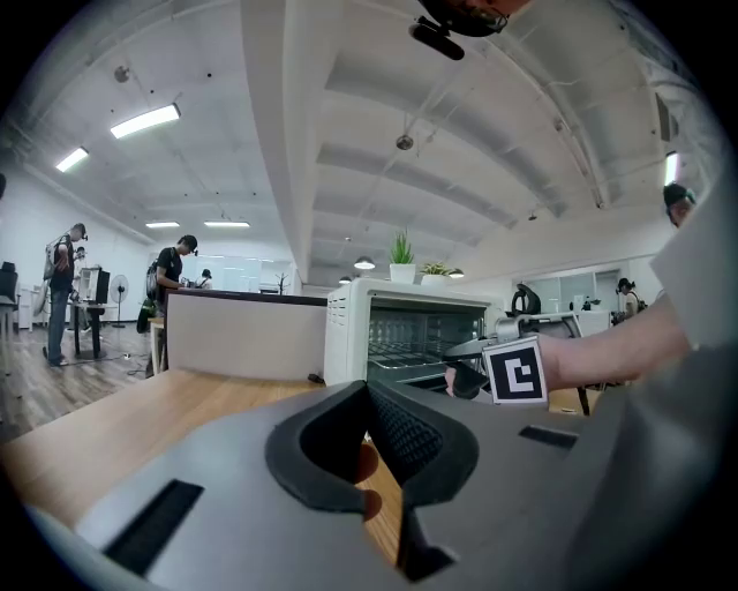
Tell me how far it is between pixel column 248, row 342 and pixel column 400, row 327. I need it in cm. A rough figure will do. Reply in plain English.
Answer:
approx 47 cm
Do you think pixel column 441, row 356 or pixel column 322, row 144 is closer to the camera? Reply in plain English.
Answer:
Pretty sure it's pixel column 441, row 356.
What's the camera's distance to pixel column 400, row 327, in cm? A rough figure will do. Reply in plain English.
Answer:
It's about 56 cm away.
